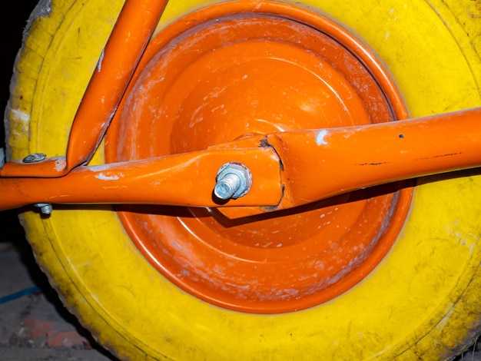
How wide does the silver hex bolt @ (233, 181) measure?
A. 4.4 cm B. 1.4 cm C. 2.5 cm D. 7.8 cm
Answer: C
For this image, determine the depth of the silver hex bolt @ (233, 181).
A. 115.0 cm B. 55.0 cm
Answer: B
